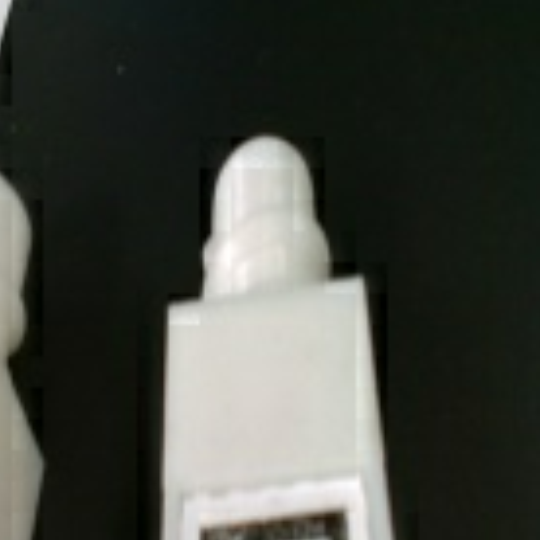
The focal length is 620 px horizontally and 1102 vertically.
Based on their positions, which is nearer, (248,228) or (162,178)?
(248,228)

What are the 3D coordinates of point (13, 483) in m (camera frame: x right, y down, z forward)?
(-0.045, 0.021, 0.106)

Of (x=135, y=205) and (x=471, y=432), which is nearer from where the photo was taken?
(x=471, y=432)

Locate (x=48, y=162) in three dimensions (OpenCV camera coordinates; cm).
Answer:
(-5.6, -1.5, 15.4)

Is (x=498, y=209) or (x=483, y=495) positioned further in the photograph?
(x=498, y=209)

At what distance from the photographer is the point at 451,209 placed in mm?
138

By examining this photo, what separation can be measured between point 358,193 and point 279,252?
5.1cm

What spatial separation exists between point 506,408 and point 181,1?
0.105m

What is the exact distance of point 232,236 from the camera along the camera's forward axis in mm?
99

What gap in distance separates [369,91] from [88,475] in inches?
3.32

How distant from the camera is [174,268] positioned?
138mm

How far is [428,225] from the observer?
5.40 inches

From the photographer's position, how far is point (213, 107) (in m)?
0.157

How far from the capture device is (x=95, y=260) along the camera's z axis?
5.52 inches

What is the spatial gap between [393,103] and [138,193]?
0.063 metres

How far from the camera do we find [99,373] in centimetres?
12.8

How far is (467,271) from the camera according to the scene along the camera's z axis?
13.2cm
